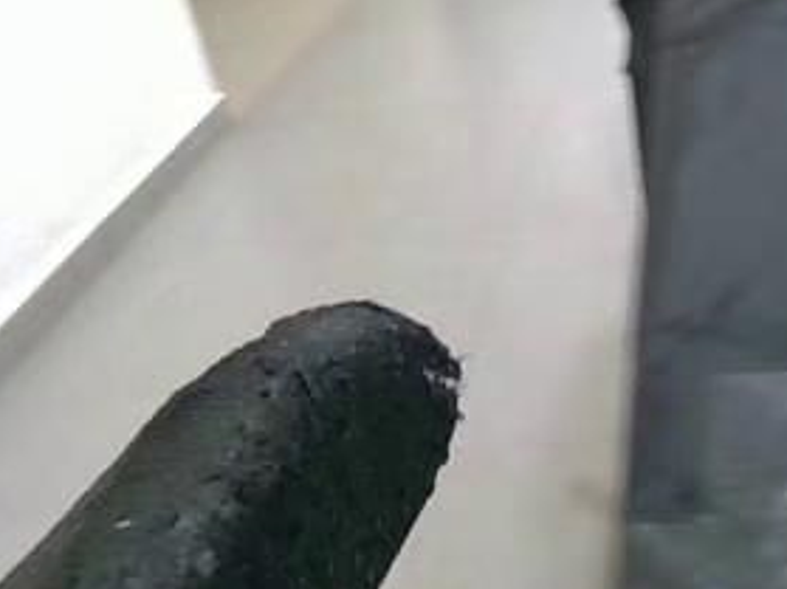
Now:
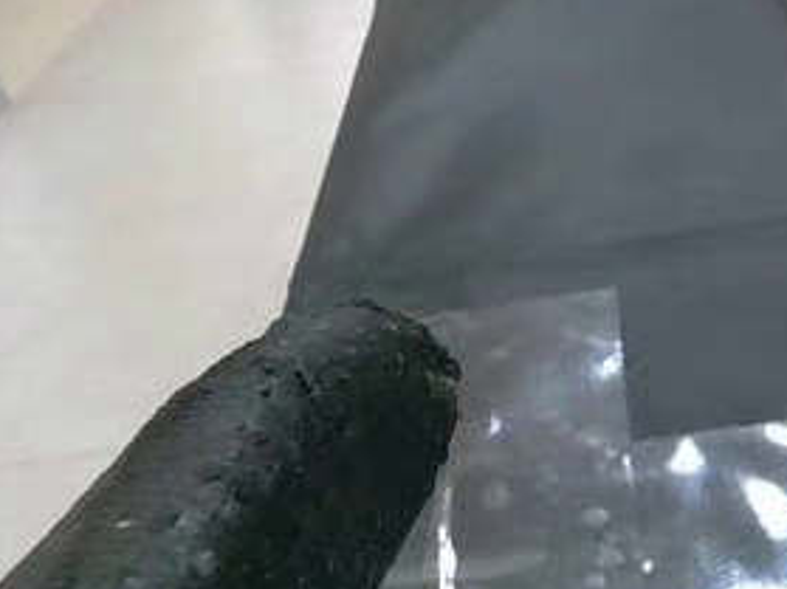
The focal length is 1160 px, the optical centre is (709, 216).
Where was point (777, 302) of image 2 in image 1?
out of view
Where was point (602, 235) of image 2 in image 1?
out of view
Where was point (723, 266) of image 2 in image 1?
out of view
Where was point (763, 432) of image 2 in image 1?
out of view
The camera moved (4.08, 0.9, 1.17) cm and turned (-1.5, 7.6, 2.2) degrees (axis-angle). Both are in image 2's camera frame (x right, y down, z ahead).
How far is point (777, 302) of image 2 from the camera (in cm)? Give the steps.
Match in image 1: out of view, so can't triangulate
Estimated depth: about 24.1 cm
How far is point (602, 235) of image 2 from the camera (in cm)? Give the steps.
Match in image 1: out of view, so can't triangulate
Estimated depth: about 26.8 cm
